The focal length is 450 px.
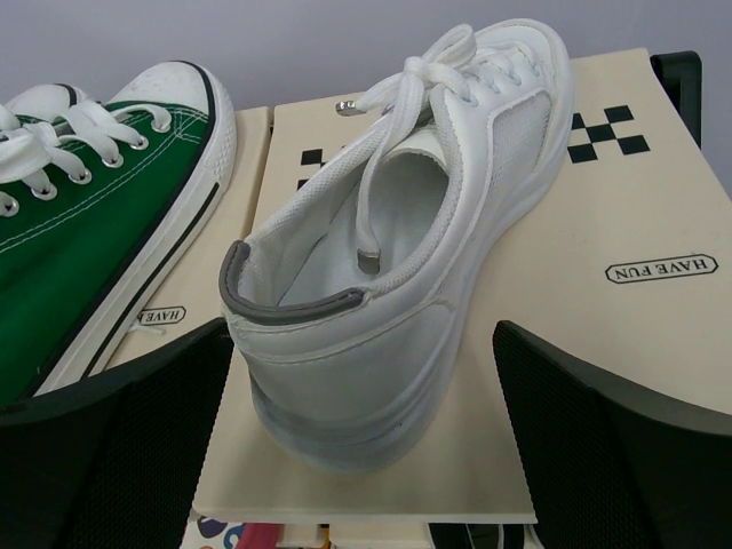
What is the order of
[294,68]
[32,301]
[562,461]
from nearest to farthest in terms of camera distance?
[562,461] < [32,301] < [294,68]

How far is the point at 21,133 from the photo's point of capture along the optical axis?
0.20 metres

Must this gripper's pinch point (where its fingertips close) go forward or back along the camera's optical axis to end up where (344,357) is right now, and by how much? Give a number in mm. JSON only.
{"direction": "back", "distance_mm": 29}

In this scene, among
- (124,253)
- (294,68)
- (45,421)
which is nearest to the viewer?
(45,421)

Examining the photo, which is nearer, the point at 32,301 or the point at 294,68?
the point at 32,301

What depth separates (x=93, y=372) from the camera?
0.642 feet

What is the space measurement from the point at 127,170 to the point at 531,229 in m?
0.20

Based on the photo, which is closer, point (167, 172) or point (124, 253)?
point (124, 253)

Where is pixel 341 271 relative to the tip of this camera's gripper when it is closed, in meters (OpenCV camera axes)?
(-0.007, -0.019, 0.020)

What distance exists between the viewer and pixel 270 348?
0.384 ft

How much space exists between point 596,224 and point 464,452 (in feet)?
0.39

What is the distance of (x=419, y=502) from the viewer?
15.2 centimetres

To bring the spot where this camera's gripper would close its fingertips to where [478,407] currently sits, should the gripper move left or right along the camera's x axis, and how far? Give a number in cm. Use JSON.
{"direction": "right", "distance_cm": 4.4}

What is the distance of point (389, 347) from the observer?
5.02 inches

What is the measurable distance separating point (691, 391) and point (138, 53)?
16.40 inches

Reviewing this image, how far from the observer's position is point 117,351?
21.0cm

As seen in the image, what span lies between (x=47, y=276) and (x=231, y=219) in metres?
0.09

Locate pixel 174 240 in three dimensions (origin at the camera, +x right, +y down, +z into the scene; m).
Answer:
(-0.099, -0.017, 0.228)

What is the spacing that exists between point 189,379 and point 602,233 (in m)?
0.18

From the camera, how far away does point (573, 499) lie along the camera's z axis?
0.09 metres

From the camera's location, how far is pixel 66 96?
29.0cm

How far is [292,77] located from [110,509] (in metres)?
0.35

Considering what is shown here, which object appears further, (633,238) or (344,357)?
(633,238)

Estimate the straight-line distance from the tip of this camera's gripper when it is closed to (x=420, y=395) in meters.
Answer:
0.03

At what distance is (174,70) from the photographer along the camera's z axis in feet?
0.90

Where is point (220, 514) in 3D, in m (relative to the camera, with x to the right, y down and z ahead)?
(-0.055, 0.089, 0.165)

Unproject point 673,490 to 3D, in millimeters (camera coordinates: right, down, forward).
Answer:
(43, 30, 63)
